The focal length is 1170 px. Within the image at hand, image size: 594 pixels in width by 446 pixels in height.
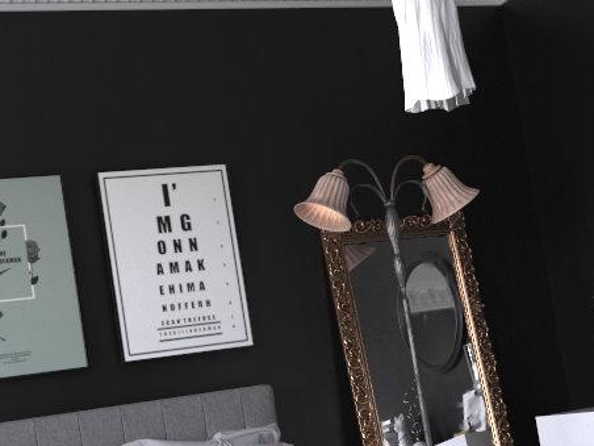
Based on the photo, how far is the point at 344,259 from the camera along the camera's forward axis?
22.7 ft

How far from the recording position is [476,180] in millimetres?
7470

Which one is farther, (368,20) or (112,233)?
(368,20)

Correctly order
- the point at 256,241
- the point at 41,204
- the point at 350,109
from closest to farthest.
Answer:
the point at 41,204, the point at 256,241, the point at 350,109

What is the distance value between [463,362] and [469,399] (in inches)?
8.9

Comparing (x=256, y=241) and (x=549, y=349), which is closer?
(x=256, y=241)

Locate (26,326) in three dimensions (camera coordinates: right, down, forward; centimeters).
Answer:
(-142, 55, 607)

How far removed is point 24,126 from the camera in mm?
6343

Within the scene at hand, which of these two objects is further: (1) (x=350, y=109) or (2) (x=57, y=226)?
(1) (x=350, y=109)

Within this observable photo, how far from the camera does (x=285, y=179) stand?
273 inches

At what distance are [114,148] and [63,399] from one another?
143 cm

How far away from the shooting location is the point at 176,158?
6.67 m

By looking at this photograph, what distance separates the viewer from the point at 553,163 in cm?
742

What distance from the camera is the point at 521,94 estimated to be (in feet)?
25.2

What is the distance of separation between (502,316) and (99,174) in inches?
106

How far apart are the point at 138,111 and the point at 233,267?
3.39ft

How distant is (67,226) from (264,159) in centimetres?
128

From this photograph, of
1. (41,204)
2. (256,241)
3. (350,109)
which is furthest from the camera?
(350,109)

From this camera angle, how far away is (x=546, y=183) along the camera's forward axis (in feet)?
24.6

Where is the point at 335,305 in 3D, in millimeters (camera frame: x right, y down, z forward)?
(226, 485, 6811)

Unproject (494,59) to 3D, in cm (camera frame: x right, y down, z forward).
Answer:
(127, -104, 772)

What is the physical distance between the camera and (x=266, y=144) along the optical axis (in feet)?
22.7

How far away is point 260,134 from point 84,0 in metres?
1.26
